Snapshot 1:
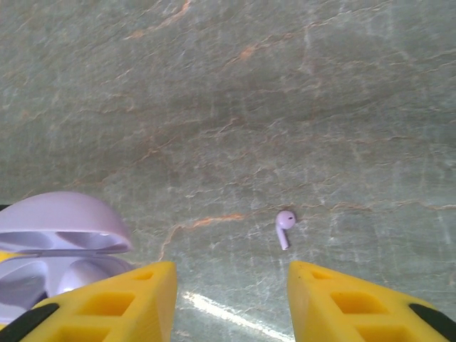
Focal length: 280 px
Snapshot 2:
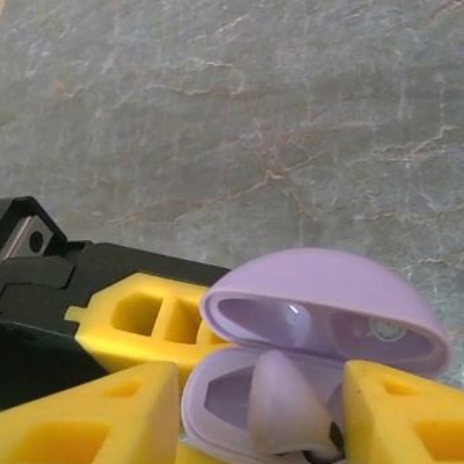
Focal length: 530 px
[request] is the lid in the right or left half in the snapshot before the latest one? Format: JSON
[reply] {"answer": "left"}
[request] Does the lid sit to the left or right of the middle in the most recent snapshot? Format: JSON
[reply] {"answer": "right"}
